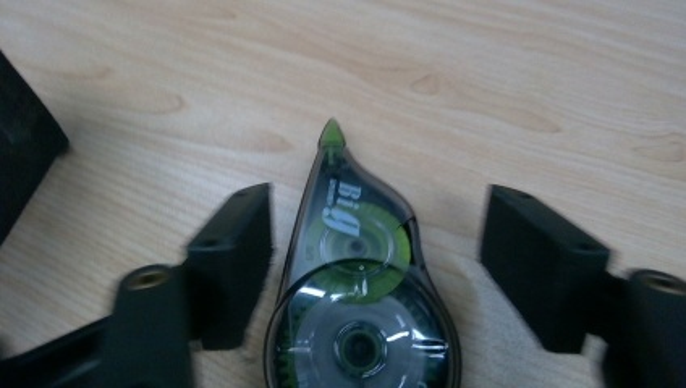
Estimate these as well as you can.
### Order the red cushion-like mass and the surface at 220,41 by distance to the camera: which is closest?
not in frame

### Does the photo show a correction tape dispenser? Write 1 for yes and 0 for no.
1

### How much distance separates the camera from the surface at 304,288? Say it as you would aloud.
nine centimetres

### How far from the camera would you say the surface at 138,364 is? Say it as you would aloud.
five centimetres

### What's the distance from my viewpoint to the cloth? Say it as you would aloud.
no cloth in this image

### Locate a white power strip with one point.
white power strip not found

